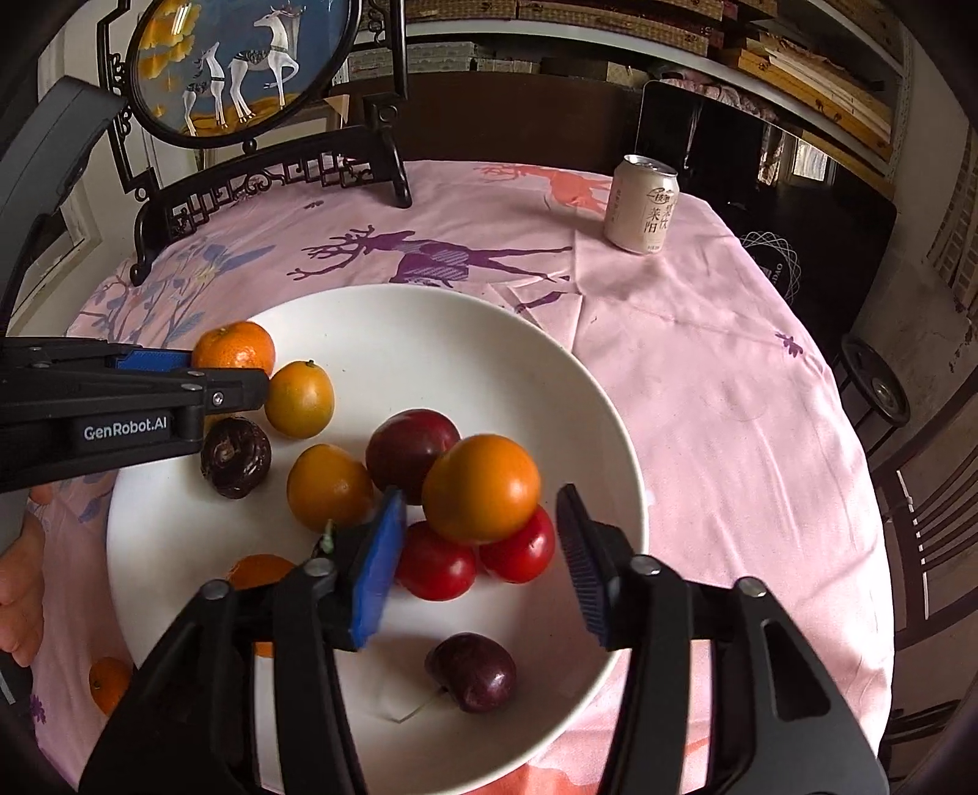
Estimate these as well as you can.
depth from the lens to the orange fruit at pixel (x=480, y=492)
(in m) Around 0.103 m.
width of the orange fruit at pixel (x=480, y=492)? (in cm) I'd say 3.8 cm.
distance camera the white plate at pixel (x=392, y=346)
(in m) 0.212 m or so.
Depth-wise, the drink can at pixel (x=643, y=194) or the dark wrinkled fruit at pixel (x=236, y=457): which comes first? The dark wrinkled fruit is the nearer one.
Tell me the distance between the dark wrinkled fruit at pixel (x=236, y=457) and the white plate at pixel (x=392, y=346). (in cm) Just about 10.7 cm.
